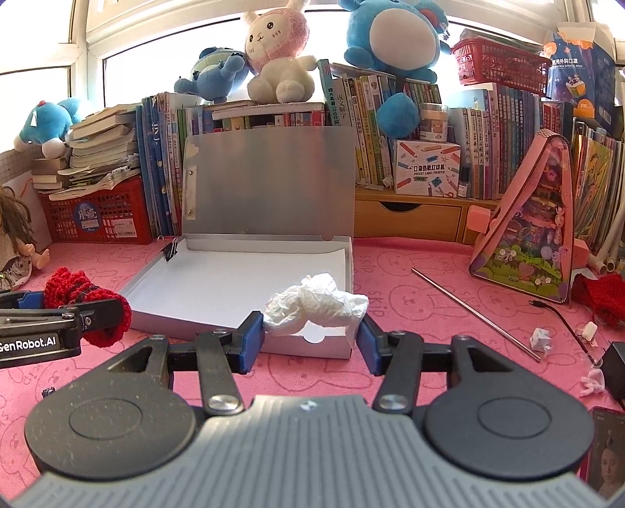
depth of the metal rod near x=517, y=342: 10.7 in
depth of the pink rabbit-print cloth: 14.6 in
depth of the white tissue near x=317, y=302: 5.3 in
depth of the box lid: 19.1 in
depth of the red knit near x=66, y=288: 6.3 in
